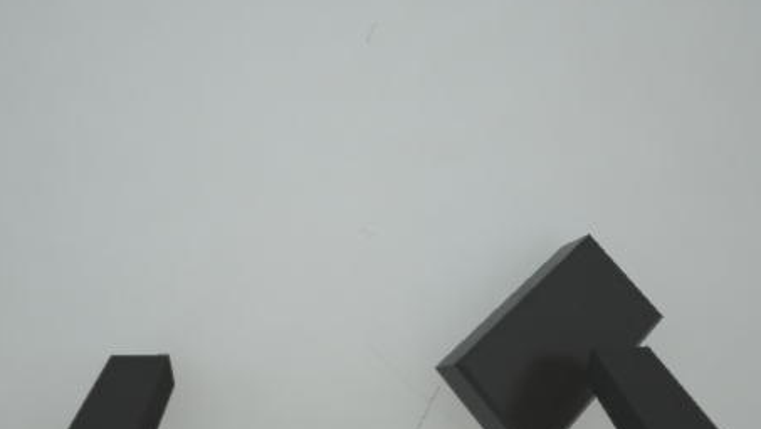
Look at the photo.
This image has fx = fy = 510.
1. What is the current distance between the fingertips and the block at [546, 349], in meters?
Around 0.044m
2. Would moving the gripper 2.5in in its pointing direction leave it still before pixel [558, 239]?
No
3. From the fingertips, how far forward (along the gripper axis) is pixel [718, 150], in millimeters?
Around 83mm
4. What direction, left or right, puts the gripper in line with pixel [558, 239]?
Right
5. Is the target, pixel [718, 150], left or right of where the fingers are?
Right
